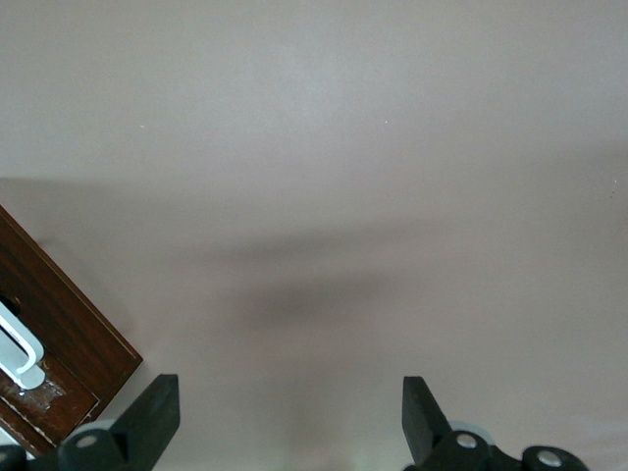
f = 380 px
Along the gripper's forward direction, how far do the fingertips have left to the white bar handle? Roughly 234 mm.
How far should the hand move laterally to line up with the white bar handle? Left 311 mm.
